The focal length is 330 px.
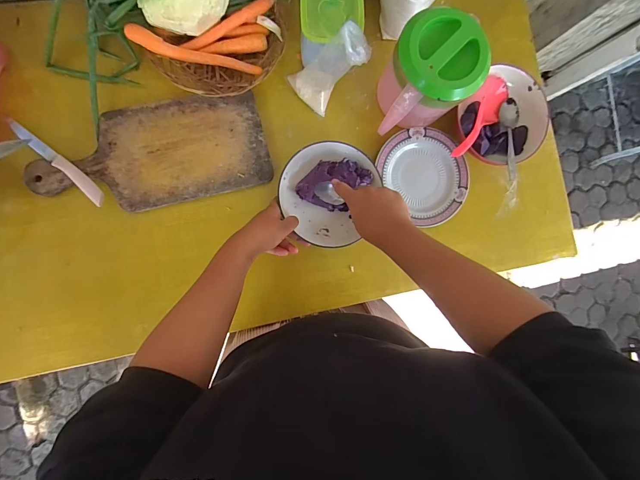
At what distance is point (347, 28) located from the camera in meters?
0.466

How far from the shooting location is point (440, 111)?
57.7 centimetres

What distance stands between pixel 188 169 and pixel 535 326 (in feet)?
1.706

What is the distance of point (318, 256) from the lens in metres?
0.592

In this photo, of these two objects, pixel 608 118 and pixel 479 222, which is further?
pixel 608 118

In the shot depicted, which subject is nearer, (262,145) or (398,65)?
(398,65)

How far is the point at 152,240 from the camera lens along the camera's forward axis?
554 mm

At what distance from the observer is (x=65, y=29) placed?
52.9cm

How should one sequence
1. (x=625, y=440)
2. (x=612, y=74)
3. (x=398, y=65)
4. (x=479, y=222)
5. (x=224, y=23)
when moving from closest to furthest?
(x=625, y=440) < (x=398, y=65) < (x=224, y=23) < (x=479, y=222) < (x=612, y=74)

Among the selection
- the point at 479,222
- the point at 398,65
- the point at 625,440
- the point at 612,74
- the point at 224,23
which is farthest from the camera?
the point at 612,74

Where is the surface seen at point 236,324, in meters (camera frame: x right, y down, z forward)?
(-0.140, 0.142, 0.563)

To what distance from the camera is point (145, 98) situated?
1.882 ft

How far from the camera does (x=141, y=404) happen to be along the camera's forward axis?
29.8 cm

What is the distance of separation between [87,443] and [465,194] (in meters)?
0.621

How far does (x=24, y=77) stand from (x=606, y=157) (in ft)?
6.652

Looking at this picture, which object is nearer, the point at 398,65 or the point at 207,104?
the point at 398,65

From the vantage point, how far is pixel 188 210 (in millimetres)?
565

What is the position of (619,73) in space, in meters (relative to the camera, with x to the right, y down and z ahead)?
(1.304, -0.725, 1.455)

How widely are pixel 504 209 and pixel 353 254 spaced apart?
1.021ft

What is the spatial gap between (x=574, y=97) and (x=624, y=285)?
0.937m

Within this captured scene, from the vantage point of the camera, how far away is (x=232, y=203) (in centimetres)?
57.8

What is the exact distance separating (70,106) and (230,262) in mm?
404

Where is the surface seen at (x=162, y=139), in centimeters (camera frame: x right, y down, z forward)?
(-25.9, -16.5, 55.0)
